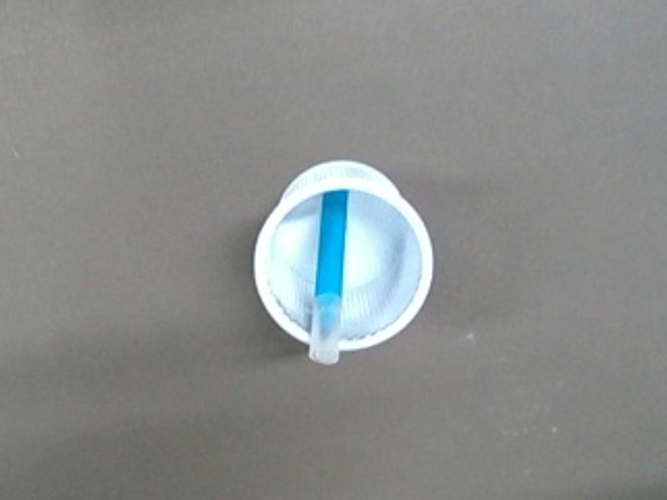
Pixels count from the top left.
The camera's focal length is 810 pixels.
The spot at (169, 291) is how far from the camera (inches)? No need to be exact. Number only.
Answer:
20
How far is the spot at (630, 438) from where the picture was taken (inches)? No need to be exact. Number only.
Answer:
21
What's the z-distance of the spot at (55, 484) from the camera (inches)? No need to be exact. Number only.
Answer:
21
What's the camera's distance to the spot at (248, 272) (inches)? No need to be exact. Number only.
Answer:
20
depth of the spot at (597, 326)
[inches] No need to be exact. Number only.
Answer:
21
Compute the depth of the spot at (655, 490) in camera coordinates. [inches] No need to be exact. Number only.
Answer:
22
